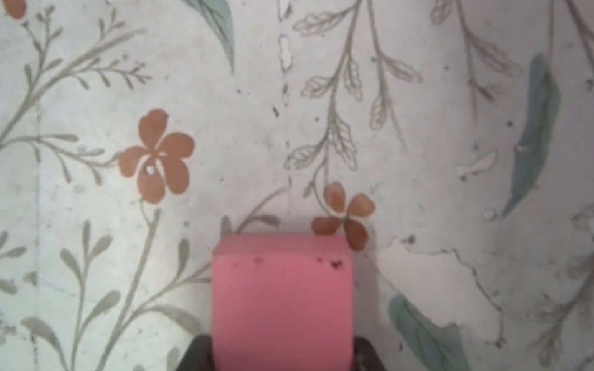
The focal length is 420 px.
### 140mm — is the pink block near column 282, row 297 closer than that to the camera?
Yes

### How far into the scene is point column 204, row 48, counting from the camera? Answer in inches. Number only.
3.8

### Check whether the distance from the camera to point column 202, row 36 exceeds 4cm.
Yes

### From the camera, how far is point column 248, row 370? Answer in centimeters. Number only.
8.8

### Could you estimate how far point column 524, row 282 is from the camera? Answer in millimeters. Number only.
102

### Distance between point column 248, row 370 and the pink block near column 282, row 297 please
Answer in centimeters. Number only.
1.5

